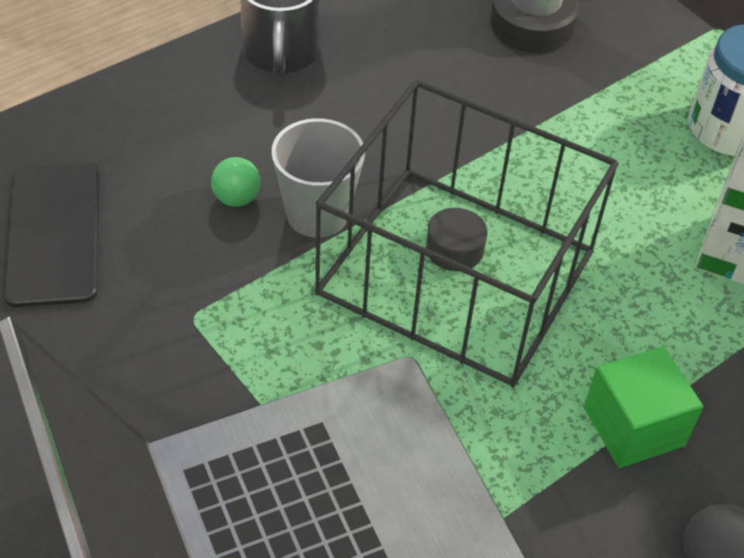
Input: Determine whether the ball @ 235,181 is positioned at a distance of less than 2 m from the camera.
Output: Yes.
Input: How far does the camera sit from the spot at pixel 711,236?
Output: Approx. 1.038 m.
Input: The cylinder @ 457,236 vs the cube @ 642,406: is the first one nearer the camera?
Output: No.
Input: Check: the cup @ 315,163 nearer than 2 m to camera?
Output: Yes.
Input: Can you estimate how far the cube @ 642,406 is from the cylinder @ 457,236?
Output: Approx. 0.227 m.
